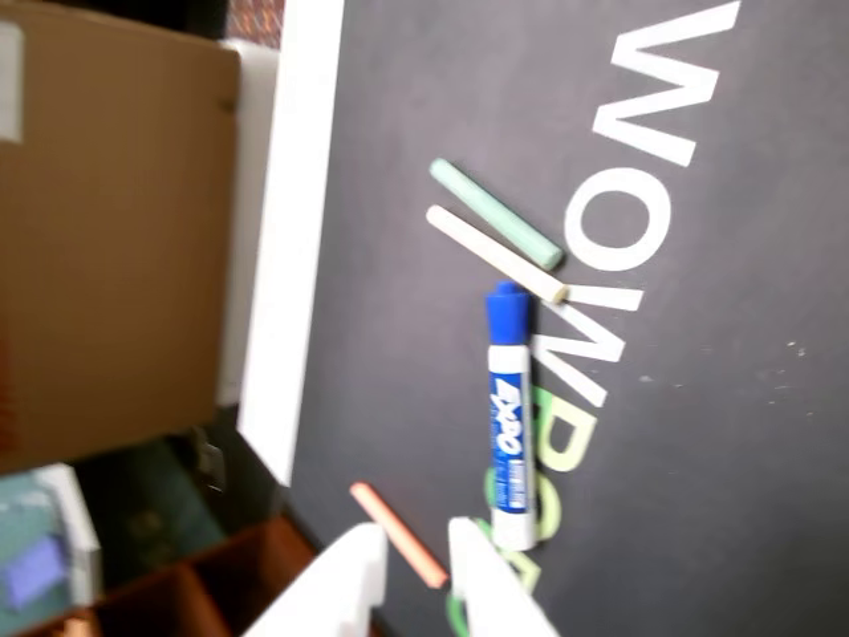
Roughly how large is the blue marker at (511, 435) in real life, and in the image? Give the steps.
True span ≈ 12.0 cm
Edge pixels: (508, 281), (514, 549)
Span in pixels = √((514 − 508)² + (549 − 281)²) = 268 px
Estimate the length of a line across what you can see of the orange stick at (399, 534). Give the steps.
True span ≈ 8.1 cm
Edge pixels: (357, 483), (441, 584)
Span in pixels = √((441 − 357)² + (584 − 483)²) = 131 px
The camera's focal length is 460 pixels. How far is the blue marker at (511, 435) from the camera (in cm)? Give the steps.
Distance = focal length × true span ÷ span in pixels = 460 × 12.0 ÷ 268 = 20.6 cm
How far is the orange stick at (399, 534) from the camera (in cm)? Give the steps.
Distance = focal length × true span ÷ span in pixels = 460 × 8.1 ÷ 131 = 28.4 cm
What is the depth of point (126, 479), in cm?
220.8
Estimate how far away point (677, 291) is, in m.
0.17
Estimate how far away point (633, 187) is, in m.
0.17
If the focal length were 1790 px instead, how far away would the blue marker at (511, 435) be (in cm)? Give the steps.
Distance = focal length × true span ÷ span in pixels = 1790 × 12.0 ÷ 268 = 80.1 cm
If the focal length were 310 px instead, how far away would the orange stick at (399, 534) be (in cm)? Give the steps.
Distance = focal length × true span ÷ span in pixels = 310 × 8.1 ÷ 131 = 19.2 cm
